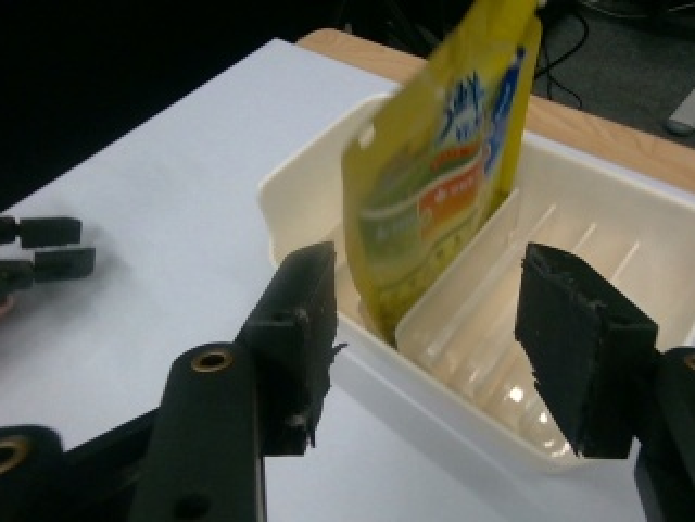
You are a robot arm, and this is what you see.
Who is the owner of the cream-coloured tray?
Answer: The photo does not indicate who owns the tray, so I cannot tell.
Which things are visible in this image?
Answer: A yellow package, a cream-coloured divided tray, a white tabletop, black gripper parts and some dark cables are visible.
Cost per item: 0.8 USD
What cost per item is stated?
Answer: 0.8 USD
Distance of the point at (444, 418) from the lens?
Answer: Close to 10.9 inches.
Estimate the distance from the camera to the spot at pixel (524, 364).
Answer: That's 11.2 inches.
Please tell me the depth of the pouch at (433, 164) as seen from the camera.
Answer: Depth: 8.2 inches.
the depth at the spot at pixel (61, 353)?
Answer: 14.1 inches or so.
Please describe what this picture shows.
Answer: The picture shows a yellow package standing upright in a cream-coloured divided tray on a white surface, with the black jaws of a gripper in the foreground and part of another black gripper at the left.
